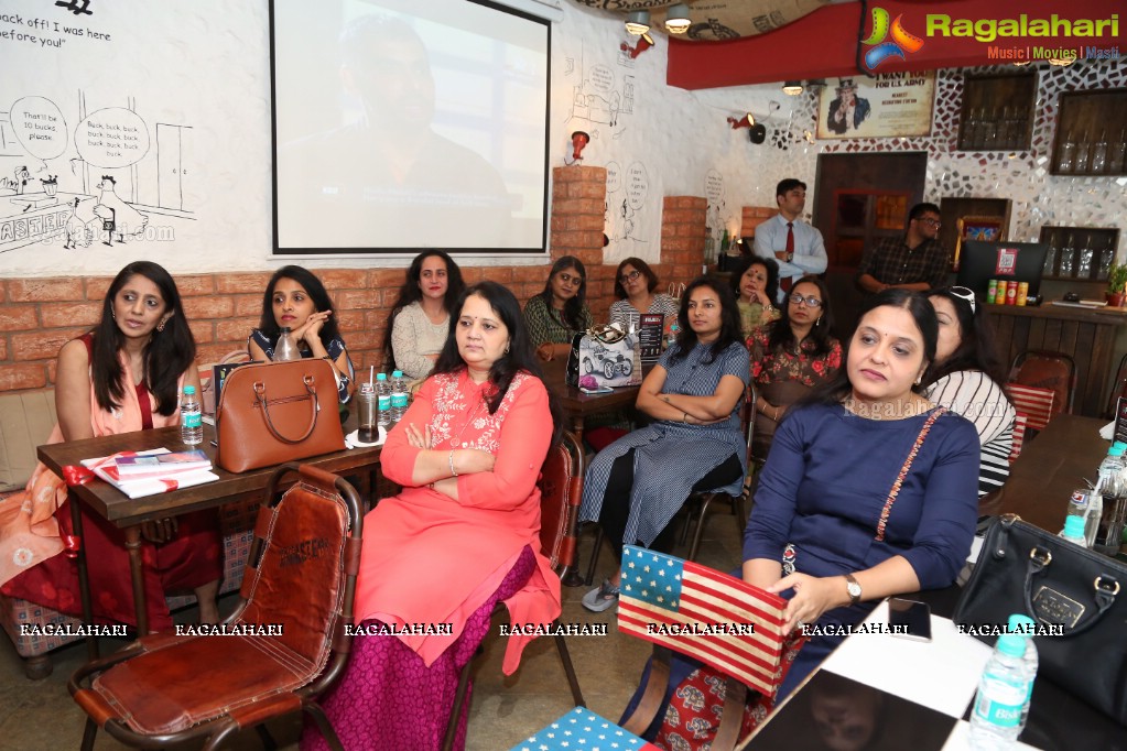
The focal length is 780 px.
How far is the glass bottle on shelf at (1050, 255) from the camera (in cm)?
652.7
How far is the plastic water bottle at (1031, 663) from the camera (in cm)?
115.0
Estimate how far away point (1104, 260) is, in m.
6.324
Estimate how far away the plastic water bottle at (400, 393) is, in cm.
276.8
